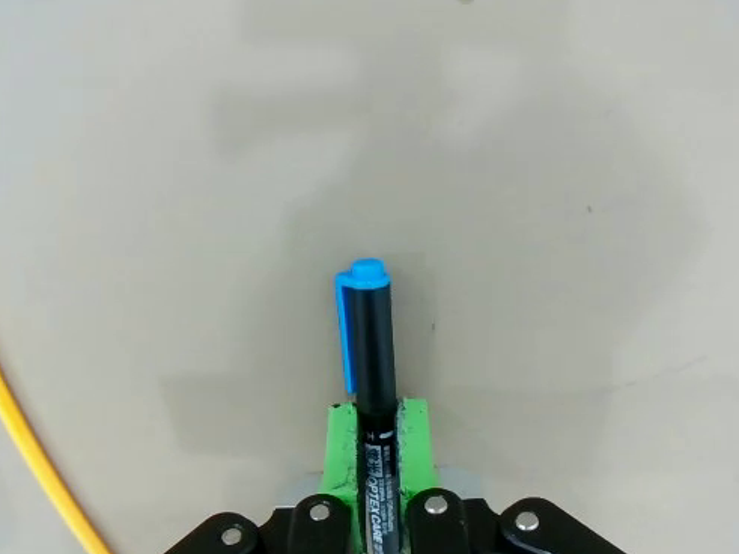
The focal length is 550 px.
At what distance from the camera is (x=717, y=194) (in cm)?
13.1

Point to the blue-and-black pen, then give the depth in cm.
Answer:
(369, 336), 13.0 cm

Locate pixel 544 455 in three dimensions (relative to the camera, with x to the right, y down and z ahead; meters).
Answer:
(0.055, 0.055, 0.159)

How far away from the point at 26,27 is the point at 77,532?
16.9cm

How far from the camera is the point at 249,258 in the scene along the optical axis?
13.7cm

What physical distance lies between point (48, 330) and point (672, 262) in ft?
0.60

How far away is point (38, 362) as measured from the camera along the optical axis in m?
0.15

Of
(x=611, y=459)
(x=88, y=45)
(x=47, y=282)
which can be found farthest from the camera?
(x=611, y=459)

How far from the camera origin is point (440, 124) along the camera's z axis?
12.6cm

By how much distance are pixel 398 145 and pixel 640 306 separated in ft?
0.27

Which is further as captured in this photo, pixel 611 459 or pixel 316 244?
pixel 611 459

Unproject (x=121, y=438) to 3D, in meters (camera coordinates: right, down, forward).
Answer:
(-0.079, 0.050, 0.156)

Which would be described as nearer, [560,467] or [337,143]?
[337,143]

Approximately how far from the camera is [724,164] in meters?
0.13

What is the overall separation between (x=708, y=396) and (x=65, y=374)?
20.6cm

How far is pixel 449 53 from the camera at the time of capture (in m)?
0.12

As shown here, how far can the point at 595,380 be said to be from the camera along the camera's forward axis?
0.492 ft

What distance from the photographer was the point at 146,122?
4.92 inches
